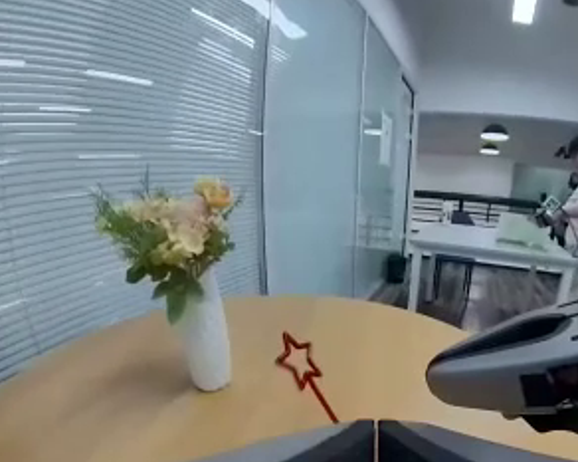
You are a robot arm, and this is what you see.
Prompt: How far away from the viewer does the star sit? If it isn't there, say 'unknown'.
Response: about 0.5 m

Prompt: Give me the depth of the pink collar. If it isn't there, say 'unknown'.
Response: unknown

